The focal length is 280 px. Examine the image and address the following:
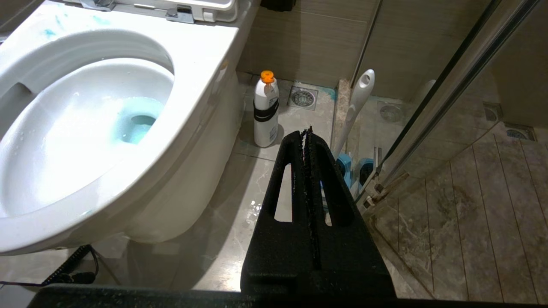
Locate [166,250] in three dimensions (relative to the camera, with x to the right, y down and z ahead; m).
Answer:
(-0.274, 0.242, 0.698)

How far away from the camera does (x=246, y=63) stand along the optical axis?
3.312 feet

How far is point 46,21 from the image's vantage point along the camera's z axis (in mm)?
532

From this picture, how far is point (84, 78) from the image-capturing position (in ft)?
1.840

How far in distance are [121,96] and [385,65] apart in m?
0.747

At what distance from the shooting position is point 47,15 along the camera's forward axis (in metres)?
0.543

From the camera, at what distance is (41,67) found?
1.641 feet

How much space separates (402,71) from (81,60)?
33.93 inches

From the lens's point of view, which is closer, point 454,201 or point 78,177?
point 78,177

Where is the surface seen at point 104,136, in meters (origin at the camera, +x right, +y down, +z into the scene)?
(-0.364, -0.040, 0.588)

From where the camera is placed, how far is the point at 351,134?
847mm

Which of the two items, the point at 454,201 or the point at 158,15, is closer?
the point at 158,15

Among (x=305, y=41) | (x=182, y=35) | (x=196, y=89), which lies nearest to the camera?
(x=196, y=89)

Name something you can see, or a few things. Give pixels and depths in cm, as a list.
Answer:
- orange cap [267,76]: 65.8 cm
- toilet brush [358,100]: 45.3 cm

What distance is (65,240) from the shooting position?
33.4 centimetres

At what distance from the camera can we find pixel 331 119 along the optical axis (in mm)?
954

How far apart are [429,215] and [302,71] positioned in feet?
2.025

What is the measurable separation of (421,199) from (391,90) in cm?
38.3
